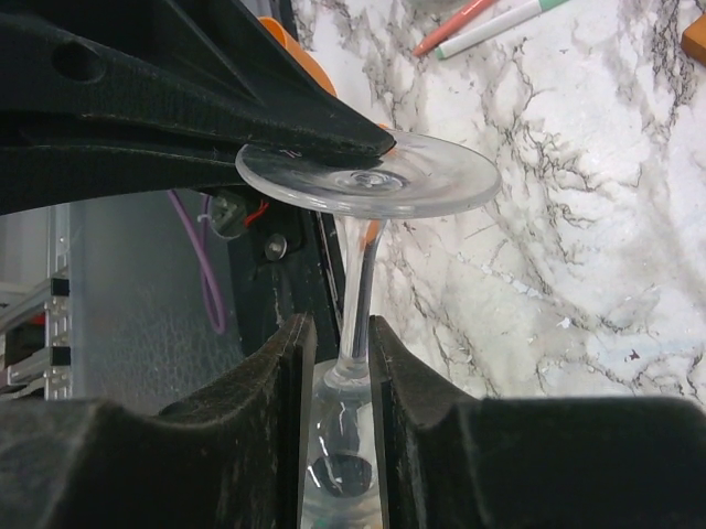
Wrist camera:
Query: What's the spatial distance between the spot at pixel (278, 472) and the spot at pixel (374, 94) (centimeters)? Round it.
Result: 41
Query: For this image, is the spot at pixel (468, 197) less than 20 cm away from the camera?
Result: Yes.
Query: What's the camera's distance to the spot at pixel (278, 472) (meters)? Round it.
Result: 0.09
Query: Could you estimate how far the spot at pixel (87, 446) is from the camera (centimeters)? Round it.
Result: 3
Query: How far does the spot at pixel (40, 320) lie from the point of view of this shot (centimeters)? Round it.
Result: 79
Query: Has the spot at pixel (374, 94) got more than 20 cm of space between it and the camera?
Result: Yes.
